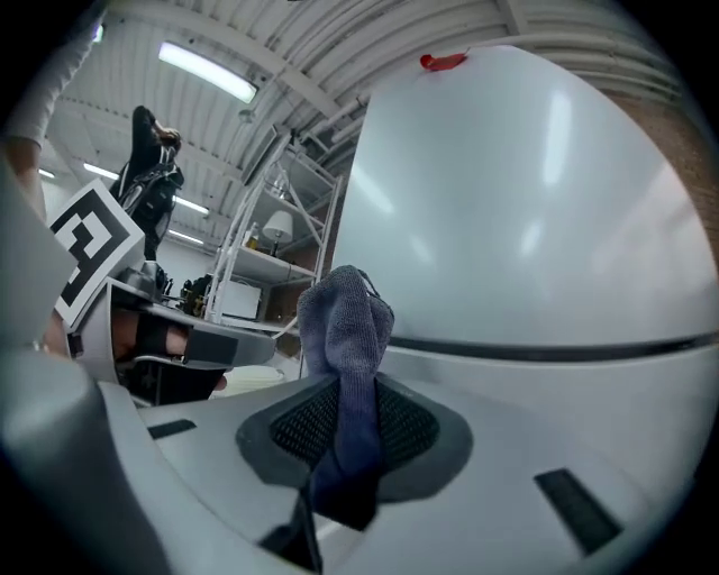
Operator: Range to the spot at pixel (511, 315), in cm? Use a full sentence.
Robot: The spot at pixel (511, 315) is at a depth of 9.9 centimetres.
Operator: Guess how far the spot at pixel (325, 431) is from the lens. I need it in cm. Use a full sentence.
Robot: Along the camera's viewing axis, the spot at pixel (325, 431) is 8.3 centimetres out.
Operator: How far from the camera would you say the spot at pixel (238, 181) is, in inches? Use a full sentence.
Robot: Measured from the camera, the spot at pixel (238, 181) is 87.9 inches away.
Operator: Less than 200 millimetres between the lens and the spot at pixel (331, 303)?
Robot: yes
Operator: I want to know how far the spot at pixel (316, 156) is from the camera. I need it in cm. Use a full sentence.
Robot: The camera is separated from the spot at pixel (316, 156) by 168.5 centimetres.
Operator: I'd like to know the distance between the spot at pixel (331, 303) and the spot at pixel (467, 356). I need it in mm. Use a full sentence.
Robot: The spot at pixel (467, 356) lies at a distance from the spot at pixel (331, 303) of about 110 millimetres.
